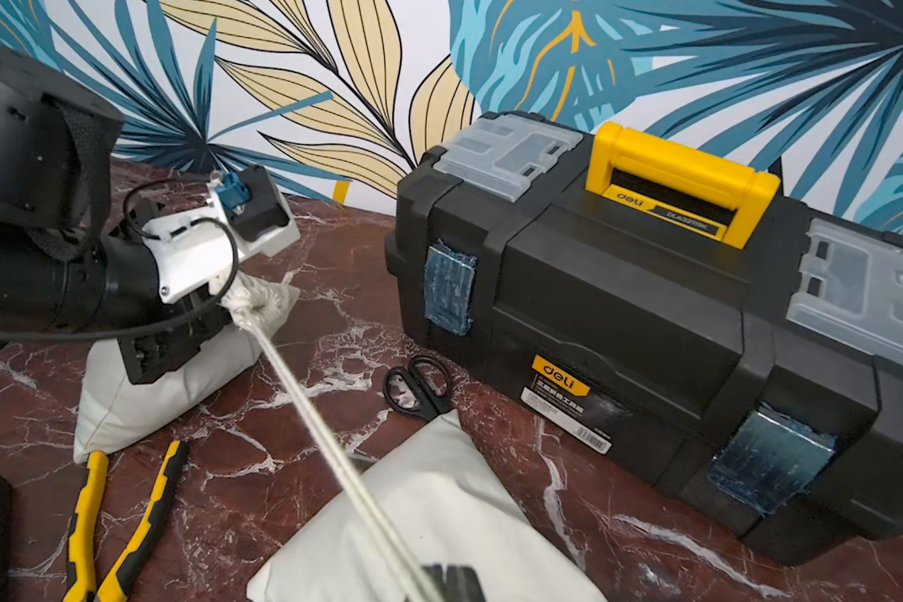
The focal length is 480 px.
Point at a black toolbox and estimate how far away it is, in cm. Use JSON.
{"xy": [763, 370], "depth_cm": 29.0}
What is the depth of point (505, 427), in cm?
45.4
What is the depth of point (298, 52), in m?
0.58
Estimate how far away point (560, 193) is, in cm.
38.4
